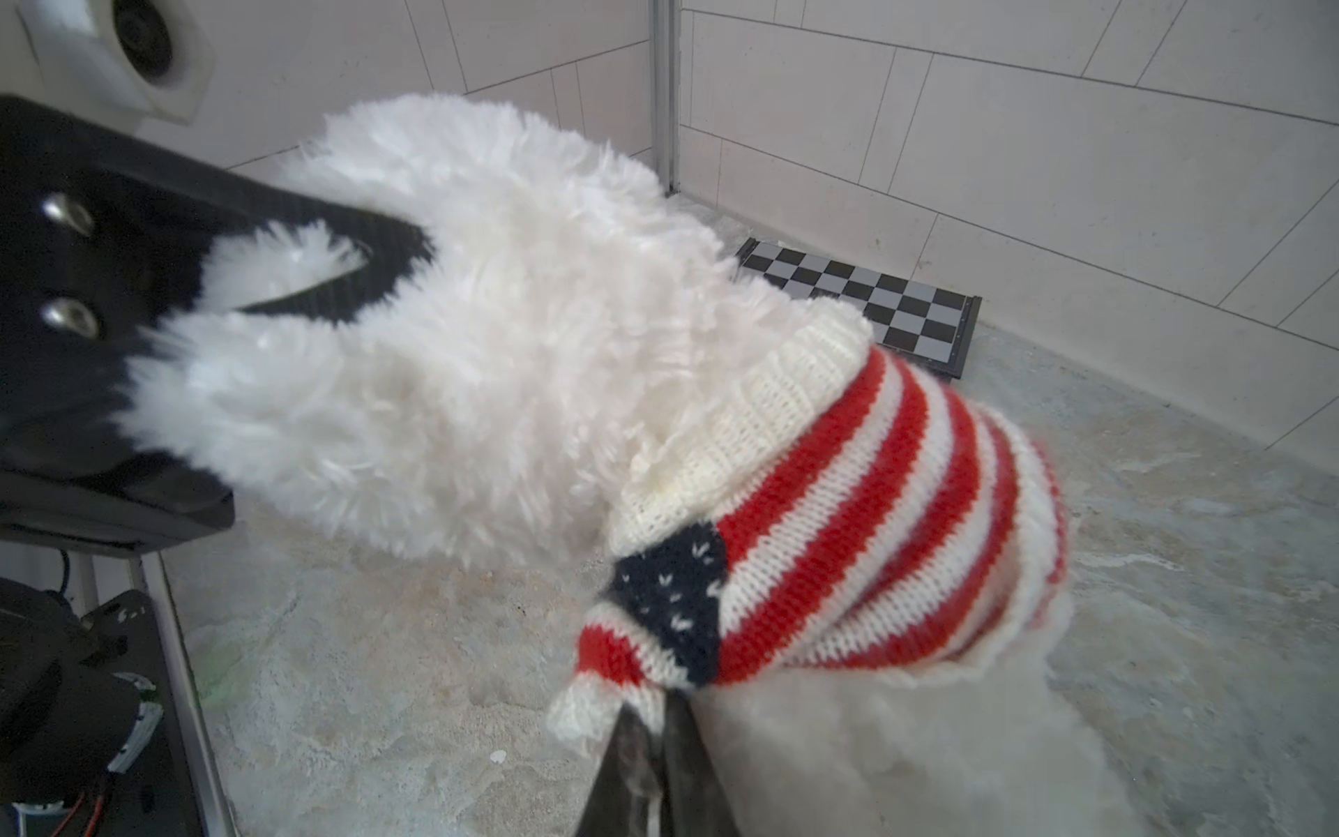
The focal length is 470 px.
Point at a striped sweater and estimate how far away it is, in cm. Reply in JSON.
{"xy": [844, 530], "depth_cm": 8.0}
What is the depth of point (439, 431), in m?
0.08
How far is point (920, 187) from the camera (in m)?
0.51
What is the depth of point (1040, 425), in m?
0.42
